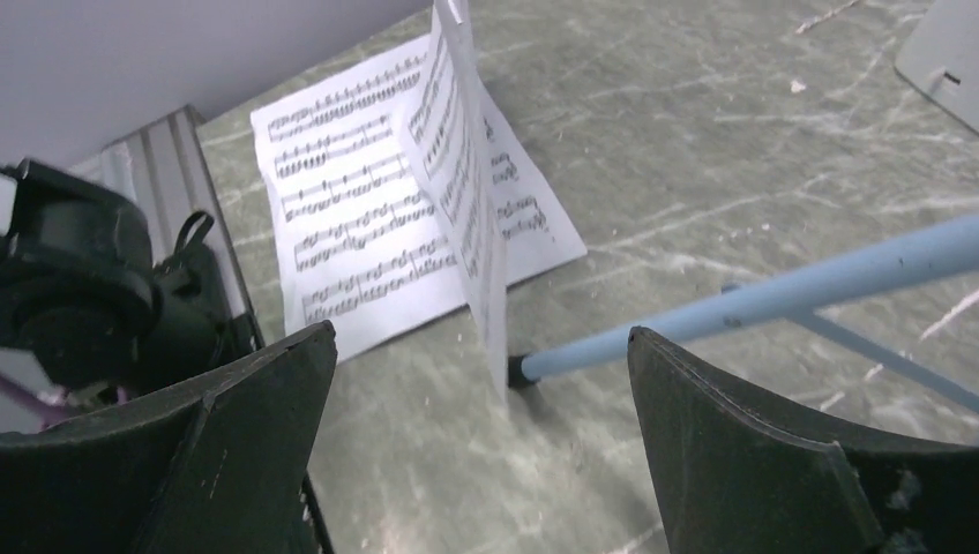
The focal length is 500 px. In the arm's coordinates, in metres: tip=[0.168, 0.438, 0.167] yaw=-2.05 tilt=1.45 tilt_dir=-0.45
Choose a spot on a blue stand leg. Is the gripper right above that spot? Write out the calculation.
Blue stand leg: pixel (929, 254)
Spot straight below the gripper: (546, 458)
Error right in the picture ≈ 0.115 m
Error up in the picture ≈ 0.004 m
Picture right, in the arm's axes = (cos(yaw), sin(yaw)) = (cos(-2.05), sin(-2.05)) = (-0.461, -0.887)
Picture up, in the arm's axes = (-sin(yaw), cos(yaw)) = (0.887, -0.461)
Move = error right × picture right + error up × picture up = 0.115 × (-0.461, -0.887) + 0.004 × (0.887, -0.461) = (-0.049, -0.104) m
Target = tip + move = (0.168, 0.438) + (-0.049, -0.104) = (0.119, 0.334) m
Length of the move = √((-0.049)² + (-0.104)²) = 0.115 m
Lined up (within 0.02 m)? 0.115 ≥ 0.02, so no
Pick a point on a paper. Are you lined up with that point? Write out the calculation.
Paper: pixel (368, 271)
Spot straight below the gripper: (546, 458)
Error right in the picture ≈ -0.121 m
Error up in the picture ≈ 0.133 m
Picture right, in the arm's axes = (cos(yaw), sin(yaw)) = (cos(-2.05), sin(-2.05)) = (-0.461, -0.887)
Picture up, in the arm's axes = (-sin(yaw), cos(yaw)) = (0.887, -0.461)
Move = error right × picture right + error up × picture up = -0.121 × (-0.461, -0.887) + 0.133 × (0.887, -0.461) = (0.174, 0.046) m
Target = tip + move = (0.168, 0.438) + (0.174, 0.046) = (0.342, 0.484) m
Length of the move = √(0.174² + 0.046²) = 0.180 m
Lined up (within 0.02 m)? 0.180 ≥ 0.02, so no
